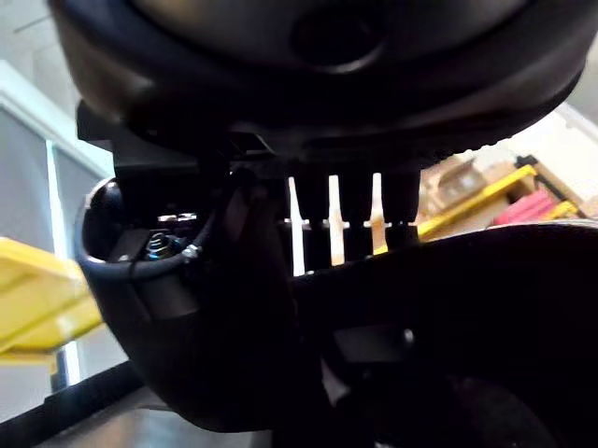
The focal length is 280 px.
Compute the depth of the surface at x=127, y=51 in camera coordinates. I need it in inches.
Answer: 1.9 in
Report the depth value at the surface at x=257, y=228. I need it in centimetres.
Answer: 7.1 cm
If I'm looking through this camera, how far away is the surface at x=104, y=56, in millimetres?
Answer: 48 mm
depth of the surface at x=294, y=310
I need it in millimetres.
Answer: 79 mm
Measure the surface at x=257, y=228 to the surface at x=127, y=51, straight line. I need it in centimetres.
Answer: 4.2 cm
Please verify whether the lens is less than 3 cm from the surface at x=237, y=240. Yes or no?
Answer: no
